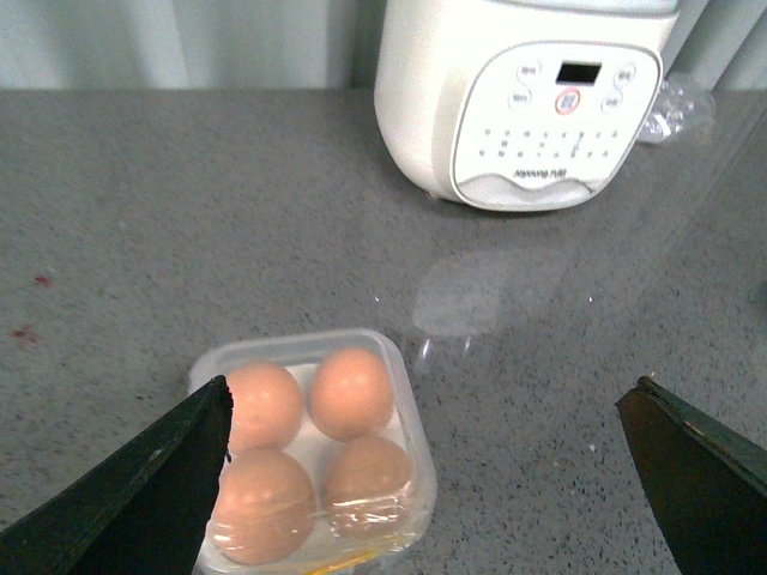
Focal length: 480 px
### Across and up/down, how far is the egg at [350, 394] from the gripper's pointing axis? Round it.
Move the gripper 2 cm to the left and 7 cm down.

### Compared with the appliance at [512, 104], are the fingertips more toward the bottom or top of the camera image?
The fingertips are nearer the bottom of the camera image than the appliance at [512, 104].

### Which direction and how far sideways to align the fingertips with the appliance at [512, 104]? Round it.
Roughly 8 cm to the right.

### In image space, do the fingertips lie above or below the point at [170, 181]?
The fingertips appear below the point at [170, 181] in the picture.

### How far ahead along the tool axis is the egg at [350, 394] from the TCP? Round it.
It's 8 cm.

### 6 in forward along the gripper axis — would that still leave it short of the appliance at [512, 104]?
yes

